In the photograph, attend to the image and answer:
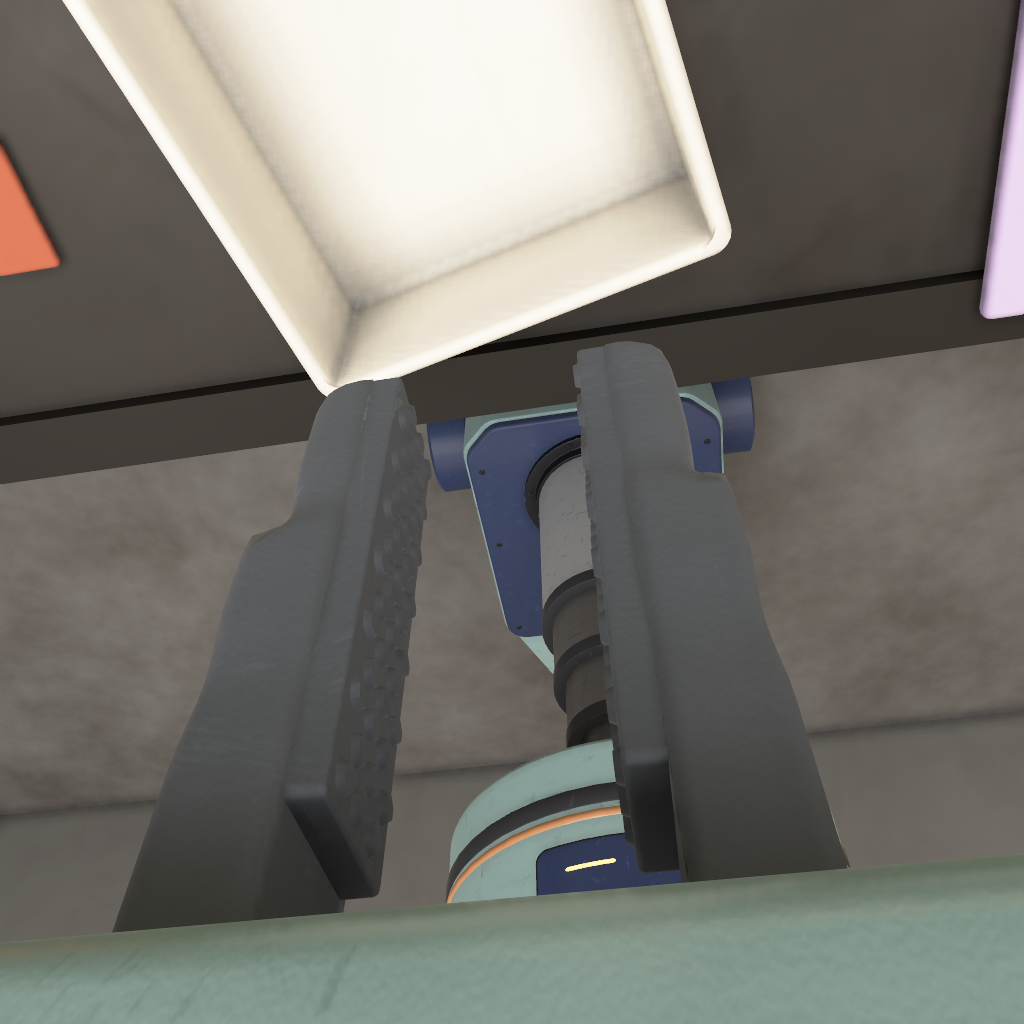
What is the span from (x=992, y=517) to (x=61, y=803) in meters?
2.028

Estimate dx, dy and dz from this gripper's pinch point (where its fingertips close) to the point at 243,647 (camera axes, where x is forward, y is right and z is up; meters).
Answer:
(-0.052, -0.022, -0.036)

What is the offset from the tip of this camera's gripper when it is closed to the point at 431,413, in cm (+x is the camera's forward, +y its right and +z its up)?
(40.6, -4.5, 3.3)

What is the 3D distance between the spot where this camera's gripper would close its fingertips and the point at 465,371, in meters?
0.393

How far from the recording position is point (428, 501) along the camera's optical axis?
61.08 inches

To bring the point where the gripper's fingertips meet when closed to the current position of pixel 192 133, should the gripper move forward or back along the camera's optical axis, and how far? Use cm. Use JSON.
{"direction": "forward", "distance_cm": 24.8}

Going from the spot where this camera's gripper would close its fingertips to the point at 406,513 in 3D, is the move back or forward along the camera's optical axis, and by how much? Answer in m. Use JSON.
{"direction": "back", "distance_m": 0.026}

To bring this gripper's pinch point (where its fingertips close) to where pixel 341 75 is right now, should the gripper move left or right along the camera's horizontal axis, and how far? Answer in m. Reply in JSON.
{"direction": "left", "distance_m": 0.077}

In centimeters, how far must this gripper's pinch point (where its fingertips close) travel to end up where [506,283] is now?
32.1

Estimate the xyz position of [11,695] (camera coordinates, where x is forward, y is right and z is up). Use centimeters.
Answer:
(186.8, -101.1, -37.1)

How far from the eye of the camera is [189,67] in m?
0.398

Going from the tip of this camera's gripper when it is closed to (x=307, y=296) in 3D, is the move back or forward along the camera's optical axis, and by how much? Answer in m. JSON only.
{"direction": "forward", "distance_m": 0.307}

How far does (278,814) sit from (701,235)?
1.215ft

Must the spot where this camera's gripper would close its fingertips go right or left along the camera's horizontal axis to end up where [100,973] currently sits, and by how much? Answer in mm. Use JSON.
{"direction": "left", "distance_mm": 17}

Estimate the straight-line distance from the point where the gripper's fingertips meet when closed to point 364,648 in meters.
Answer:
0.063

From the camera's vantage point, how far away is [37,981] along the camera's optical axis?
0.043m

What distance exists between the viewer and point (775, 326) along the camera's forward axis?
0.503 metres

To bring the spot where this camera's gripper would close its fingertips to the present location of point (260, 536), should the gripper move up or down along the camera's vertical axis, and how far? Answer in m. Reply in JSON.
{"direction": "down", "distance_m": 0.027}

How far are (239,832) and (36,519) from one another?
67.16 inches

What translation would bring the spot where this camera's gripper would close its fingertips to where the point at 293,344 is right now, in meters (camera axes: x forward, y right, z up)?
(0.287, -0.098, 0.052)
